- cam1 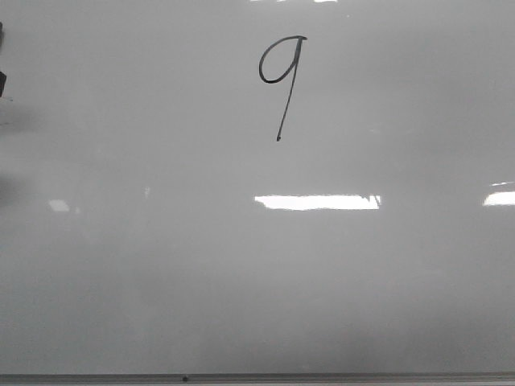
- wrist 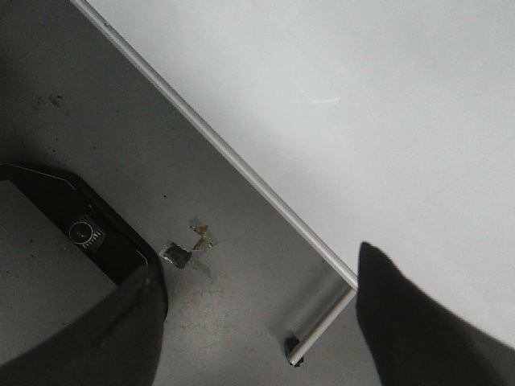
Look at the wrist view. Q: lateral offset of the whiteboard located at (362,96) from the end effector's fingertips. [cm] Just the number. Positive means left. -8.4
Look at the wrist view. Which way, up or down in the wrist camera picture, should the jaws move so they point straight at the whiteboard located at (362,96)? up
